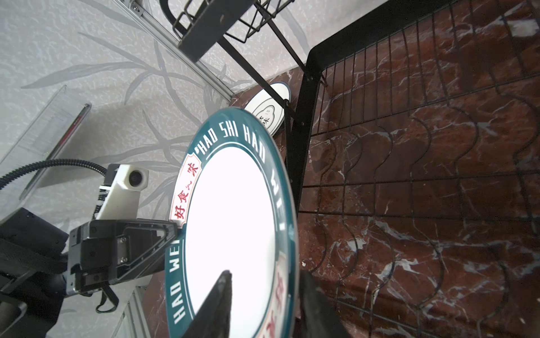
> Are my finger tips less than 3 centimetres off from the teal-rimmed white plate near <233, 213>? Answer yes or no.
No
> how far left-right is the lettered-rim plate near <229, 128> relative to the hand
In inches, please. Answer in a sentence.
Lining my fingers up with the lettered-rim plate near <229, 128> takes a sideways move of 1.2 inches to the left.
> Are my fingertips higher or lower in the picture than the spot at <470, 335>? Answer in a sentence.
In the picture, the fingertips appear higher than the spot at <470, 335>.
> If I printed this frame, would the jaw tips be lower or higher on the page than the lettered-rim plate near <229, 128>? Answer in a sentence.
In the frame, the jaw tips appear lower than the lettered-rim plate near <229, 128>.
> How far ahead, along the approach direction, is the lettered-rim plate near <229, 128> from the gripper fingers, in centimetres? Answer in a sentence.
Measured along the approach axis, the fingertips are short of the lettered-rim plate near <229, 128> by 9.4 centimetres.
